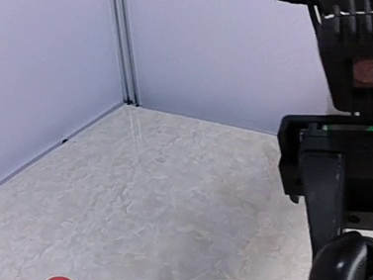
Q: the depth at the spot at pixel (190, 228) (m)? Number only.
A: 0.492
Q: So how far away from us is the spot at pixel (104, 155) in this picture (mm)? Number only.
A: 680
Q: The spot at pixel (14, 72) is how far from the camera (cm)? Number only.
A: 63.2
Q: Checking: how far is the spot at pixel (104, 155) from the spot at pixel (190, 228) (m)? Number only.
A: 0.270
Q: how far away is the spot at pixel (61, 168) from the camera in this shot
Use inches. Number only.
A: 25.6
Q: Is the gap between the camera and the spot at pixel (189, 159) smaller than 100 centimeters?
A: Yes
